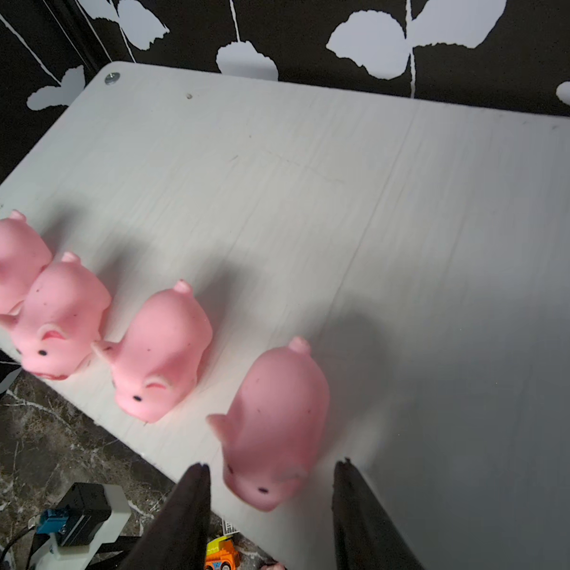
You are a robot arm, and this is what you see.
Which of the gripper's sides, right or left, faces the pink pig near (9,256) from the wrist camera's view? left
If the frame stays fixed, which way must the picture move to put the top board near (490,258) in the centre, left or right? left
